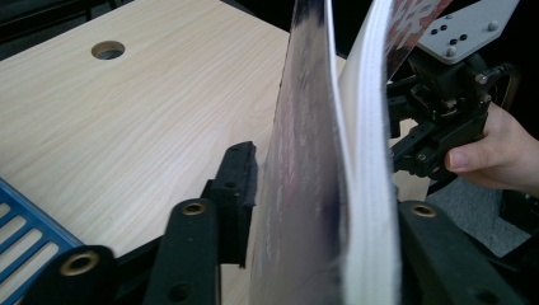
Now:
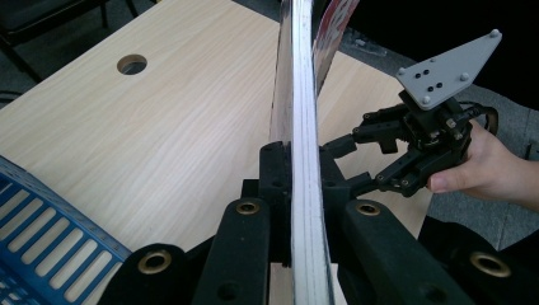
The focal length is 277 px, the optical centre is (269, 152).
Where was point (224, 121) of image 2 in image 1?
[205, 109]
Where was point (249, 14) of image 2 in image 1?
[236, 13]
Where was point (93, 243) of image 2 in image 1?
[37, 233]
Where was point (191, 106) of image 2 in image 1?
[169, 92]
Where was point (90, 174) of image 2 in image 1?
[46, 157]
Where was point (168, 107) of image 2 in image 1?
[144, 92]
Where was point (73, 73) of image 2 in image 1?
[40, 54]
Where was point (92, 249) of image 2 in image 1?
[34, 241]
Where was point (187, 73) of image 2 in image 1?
[168, 61]
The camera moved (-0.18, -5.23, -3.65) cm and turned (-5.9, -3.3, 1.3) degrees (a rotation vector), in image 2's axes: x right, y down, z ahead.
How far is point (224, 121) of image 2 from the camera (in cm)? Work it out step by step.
Same point in image 1: (205, 109)
Lens distortion: small
Without the rotation = (205, 109) rotated by (5.9, 3.3, -1.3) degrees = (219, 81)
Disparity in y = 81 − 121 = -40 px
Pixels from centre = 81 − 152 = -71 px
Depth = (focal length × move down − pixels from centre × move ahead) / disparity = (277 × (-5.23) − (-71) × (-3.65)) / (-40) = (-1448.71 − 259.15) / (-40) = -1707.86 / (-40) = 42.7 cm
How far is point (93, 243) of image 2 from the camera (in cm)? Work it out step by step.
Same point in image 1: (37, 233)
Lens distortion: small
Without the rotation = (37, 233) rotated by (5.9, 3.3, -1.3) degrees = (69, 205)
Disparity in y = 205 − 243 = -38 px
Pixels from centre = 205 − 152 = 53 px
Depth = (focal length × move down − pixels from centre × move ahead) / disparity = (277 × (-5.23) − 53 × (-3.65)) / (-38) = (-1448.71 − (-193.45)) / (-38) = -1255.26 / (-38) = 33.0 cm
